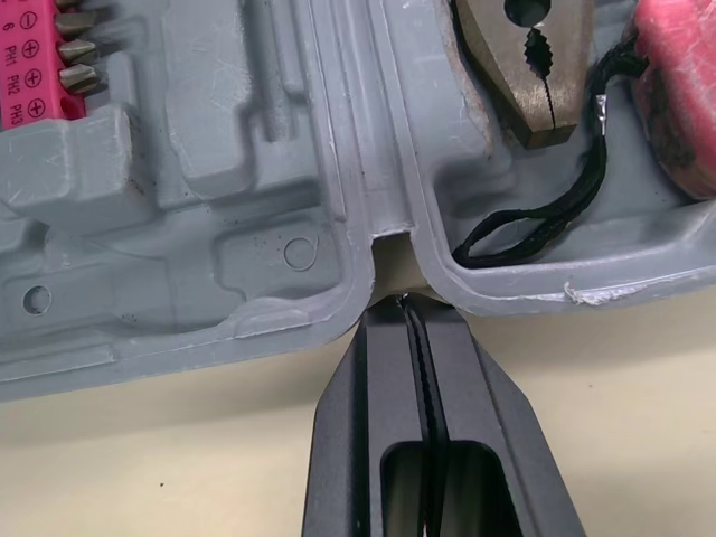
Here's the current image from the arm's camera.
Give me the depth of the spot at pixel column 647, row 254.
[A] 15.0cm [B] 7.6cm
B
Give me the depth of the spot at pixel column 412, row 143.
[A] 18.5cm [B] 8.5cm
B
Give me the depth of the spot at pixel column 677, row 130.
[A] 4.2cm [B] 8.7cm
B
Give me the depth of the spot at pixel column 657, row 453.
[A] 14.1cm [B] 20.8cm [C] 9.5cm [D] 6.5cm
C
